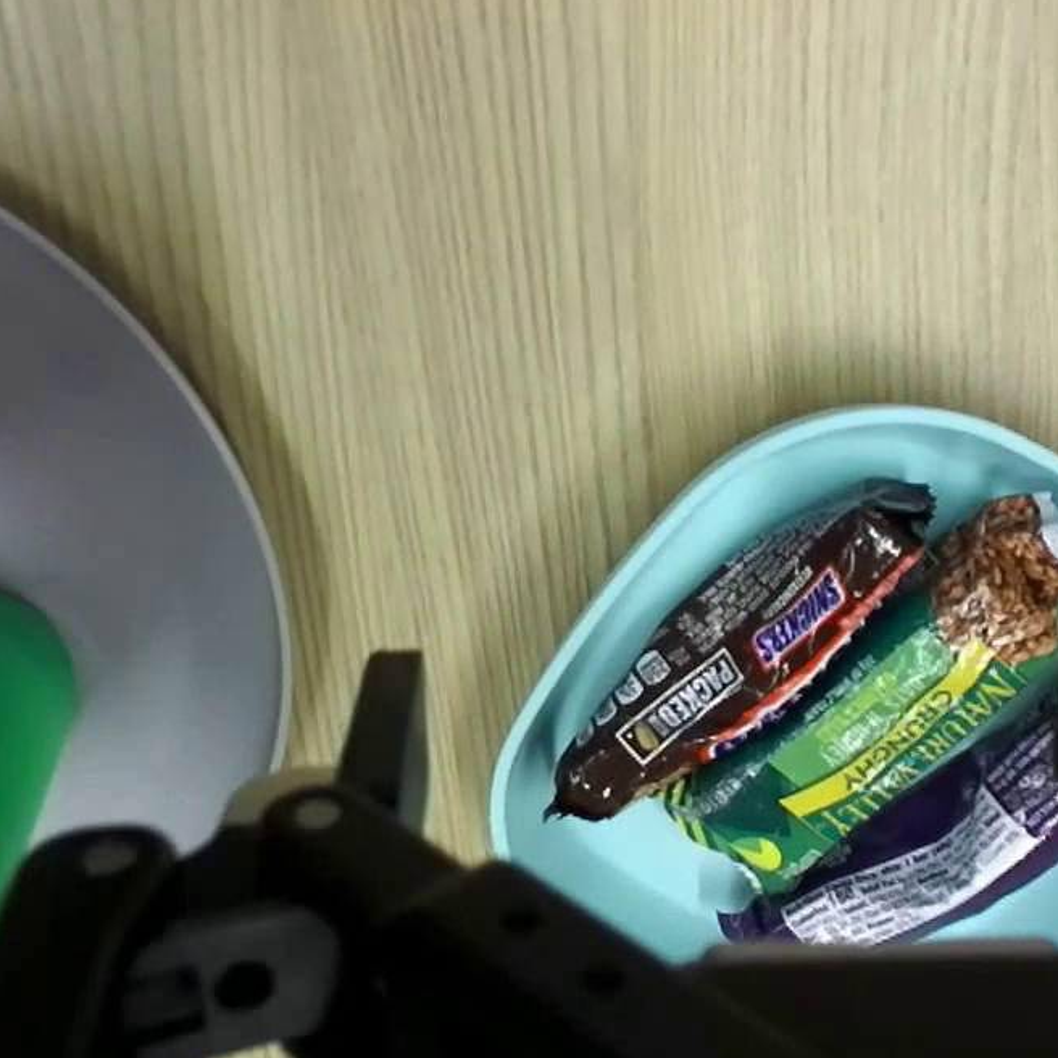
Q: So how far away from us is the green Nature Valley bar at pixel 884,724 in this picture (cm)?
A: 30.2cm
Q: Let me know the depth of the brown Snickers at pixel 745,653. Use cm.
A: 30.1cm
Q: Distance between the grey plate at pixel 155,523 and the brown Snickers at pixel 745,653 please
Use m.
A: 0.155m
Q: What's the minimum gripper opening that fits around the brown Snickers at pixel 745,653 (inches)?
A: 1.5in
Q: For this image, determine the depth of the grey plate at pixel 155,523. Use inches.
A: 12.0in
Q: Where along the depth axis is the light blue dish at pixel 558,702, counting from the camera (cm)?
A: 32.3cm
